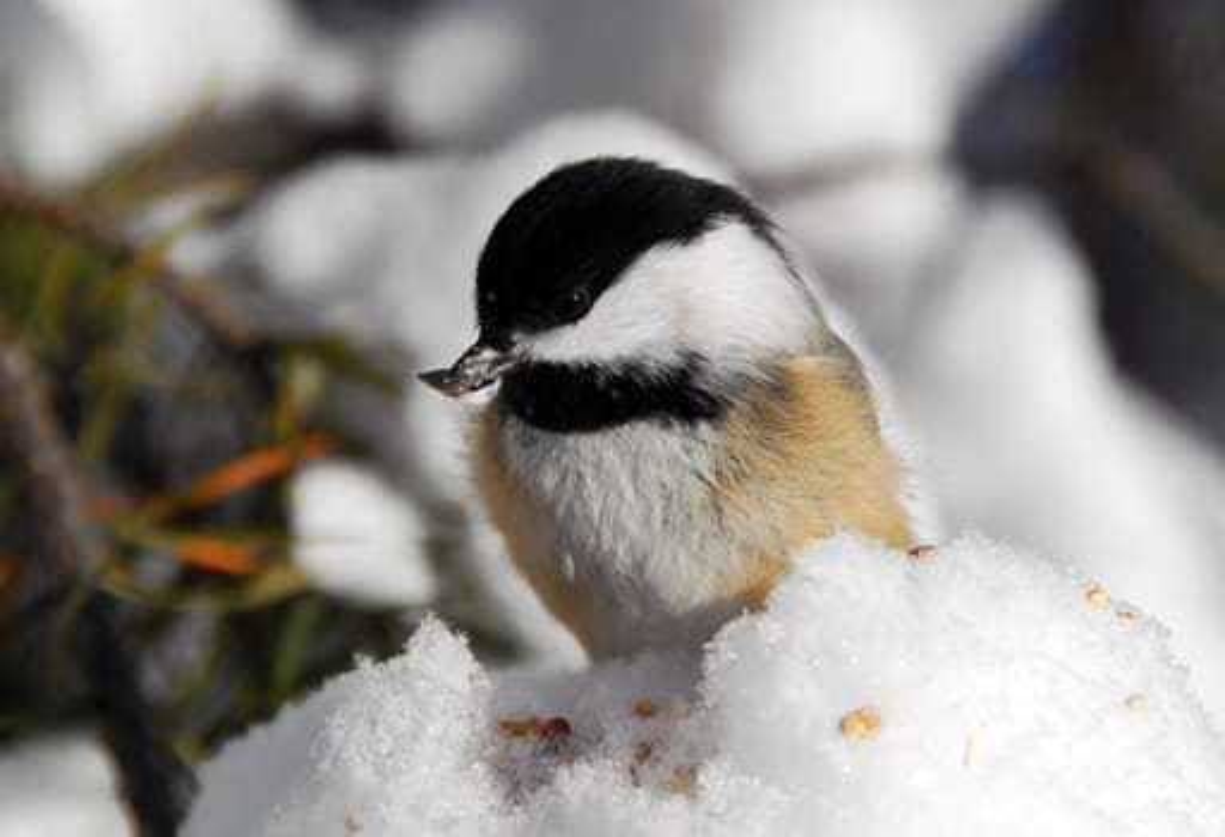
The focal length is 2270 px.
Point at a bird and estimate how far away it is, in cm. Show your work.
Location: (659, 407)
Edges: (568, 163), (735, 613)
Apparent span = √((735 − 568)² + (613 − 163)²) = 480 px
Actual span ≈ 4.7 cm
Depth = focal length × actual span ÷ apparent span = 2270 × 4.7 ÷ 480 = 22.2 cm
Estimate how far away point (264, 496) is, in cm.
28.9
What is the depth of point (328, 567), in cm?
27.6
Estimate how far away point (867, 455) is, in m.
0.230
